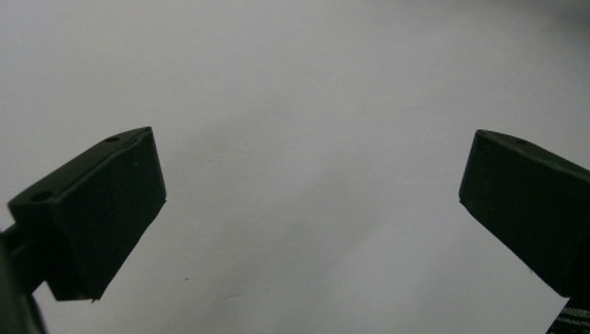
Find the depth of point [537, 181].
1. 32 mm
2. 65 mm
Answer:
2
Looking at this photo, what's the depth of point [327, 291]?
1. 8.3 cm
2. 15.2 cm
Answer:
2
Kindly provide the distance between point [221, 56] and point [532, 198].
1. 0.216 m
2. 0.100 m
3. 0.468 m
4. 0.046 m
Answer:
1
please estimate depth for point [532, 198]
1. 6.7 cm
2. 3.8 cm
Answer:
1
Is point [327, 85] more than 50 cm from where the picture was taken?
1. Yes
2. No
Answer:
2
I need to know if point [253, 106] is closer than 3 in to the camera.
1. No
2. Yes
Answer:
1
